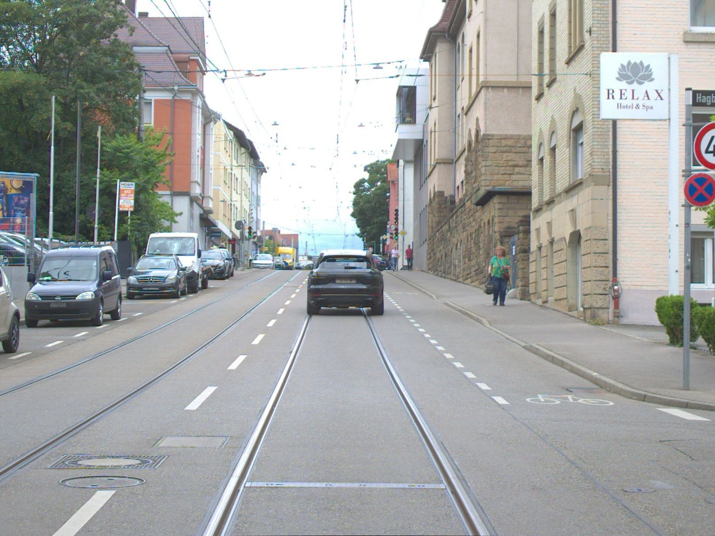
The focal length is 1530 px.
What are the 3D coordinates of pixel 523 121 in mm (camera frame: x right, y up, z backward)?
(6590, 5757, -60529)

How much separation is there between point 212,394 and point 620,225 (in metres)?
18.9

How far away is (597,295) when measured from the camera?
126ft

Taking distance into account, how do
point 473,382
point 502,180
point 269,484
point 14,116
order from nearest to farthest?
point 269,484
point 473,382
point 502,180
point 14,116

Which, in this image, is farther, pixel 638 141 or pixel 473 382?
pixel 638 141

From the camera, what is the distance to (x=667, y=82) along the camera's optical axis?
27599mm

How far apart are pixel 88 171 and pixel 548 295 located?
1255 inches

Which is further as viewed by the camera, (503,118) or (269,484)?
(503,118)

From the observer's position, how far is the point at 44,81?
222 ft

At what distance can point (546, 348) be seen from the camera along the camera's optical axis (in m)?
26.7

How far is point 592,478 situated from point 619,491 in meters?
0.67

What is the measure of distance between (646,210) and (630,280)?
1631mm

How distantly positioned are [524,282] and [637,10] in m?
18.7

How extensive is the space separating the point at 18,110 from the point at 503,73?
73.6 ft

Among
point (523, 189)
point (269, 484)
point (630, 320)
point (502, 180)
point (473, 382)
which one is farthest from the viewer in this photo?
point (502, 180)

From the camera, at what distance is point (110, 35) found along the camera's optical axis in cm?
7315

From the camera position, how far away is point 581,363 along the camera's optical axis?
74.7 ft

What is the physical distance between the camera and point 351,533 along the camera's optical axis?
8596mm

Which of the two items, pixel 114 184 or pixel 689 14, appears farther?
pixel 114 184

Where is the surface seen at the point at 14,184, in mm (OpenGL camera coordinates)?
(-15183, 3658, -67770)

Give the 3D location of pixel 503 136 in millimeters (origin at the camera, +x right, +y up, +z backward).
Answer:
(5791, 5172, -60486)

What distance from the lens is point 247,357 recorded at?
23.8 meters

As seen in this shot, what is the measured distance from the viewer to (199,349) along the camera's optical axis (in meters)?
25.7
